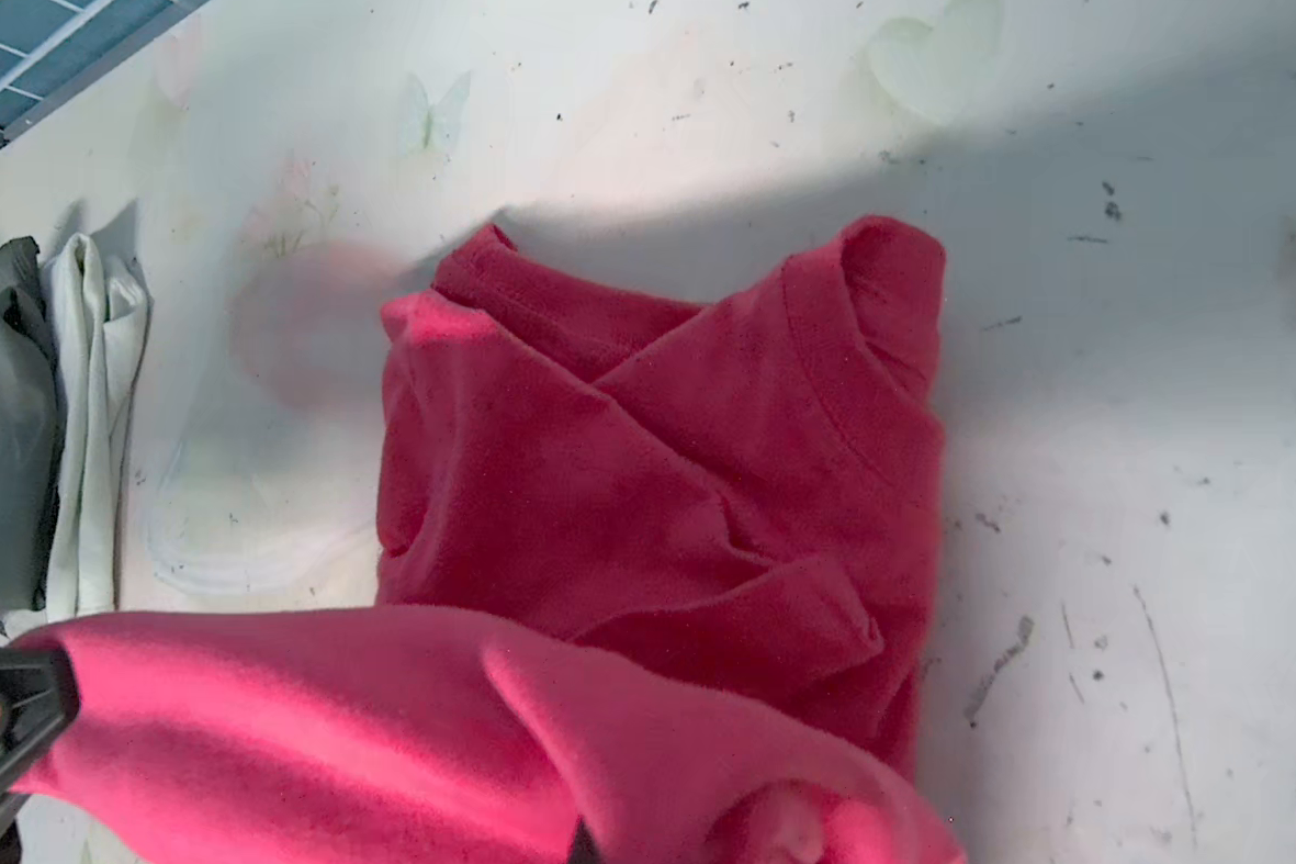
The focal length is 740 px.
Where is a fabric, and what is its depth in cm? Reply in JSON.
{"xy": [687, 538], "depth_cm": 19.5}
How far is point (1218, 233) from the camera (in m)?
0.160
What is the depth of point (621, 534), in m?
0.204
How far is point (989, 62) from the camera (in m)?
0.188
